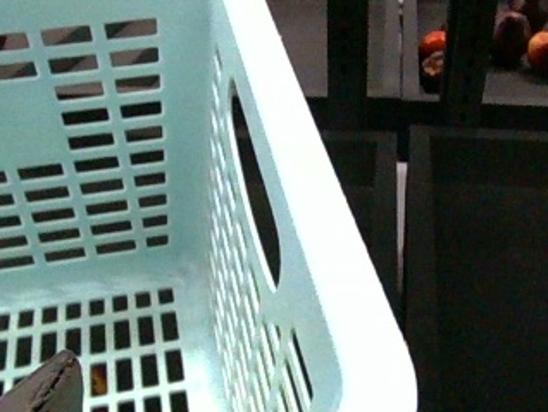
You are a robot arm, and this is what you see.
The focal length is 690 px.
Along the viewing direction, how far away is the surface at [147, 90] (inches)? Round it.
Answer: 14
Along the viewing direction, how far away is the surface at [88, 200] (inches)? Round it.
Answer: 15
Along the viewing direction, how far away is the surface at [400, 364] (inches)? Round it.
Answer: 7
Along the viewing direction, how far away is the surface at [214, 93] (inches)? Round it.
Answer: 13
